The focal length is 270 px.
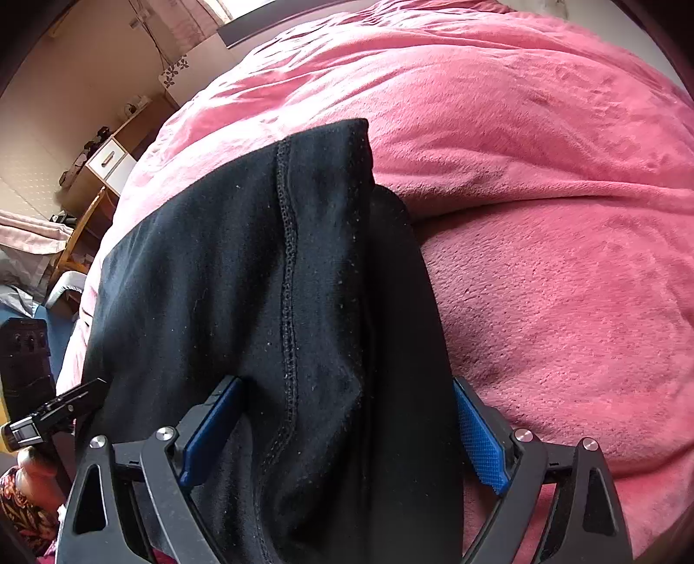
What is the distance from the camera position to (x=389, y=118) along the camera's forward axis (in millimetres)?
131

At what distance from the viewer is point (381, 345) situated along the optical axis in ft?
0.295

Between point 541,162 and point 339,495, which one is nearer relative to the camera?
point 339,495

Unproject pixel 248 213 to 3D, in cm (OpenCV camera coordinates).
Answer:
(-4.0, -3.7, 10.2)

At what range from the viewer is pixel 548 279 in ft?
0.264

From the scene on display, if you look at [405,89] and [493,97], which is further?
[405,89]

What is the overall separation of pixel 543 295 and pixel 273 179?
0.382 ft

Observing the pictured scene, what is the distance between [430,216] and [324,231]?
0.205ft

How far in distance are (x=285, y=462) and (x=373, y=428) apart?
3.4 cm

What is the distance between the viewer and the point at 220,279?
10.6 centimetres

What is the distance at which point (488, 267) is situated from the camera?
0.096 metres

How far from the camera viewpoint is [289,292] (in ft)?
0.312

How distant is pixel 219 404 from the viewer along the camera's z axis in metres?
0.083

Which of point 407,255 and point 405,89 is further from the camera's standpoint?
point 405,89

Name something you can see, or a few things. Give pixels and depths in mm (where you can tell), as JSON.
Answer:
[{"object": "pants", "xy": [260, 269], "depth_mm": 100}, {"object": "white drawer", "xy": [109, 156]}, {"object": "pink blanket", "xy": [542, 217], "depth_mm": 91}, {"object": "chair", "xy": [78, 243]}]

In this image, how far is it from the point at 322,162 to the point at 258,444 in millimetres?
111

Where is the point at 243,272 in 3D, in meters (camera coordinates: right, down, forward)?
(-0.040, -0.012, 0.101)

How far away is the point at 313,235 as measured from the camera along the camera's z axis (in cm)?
9.3
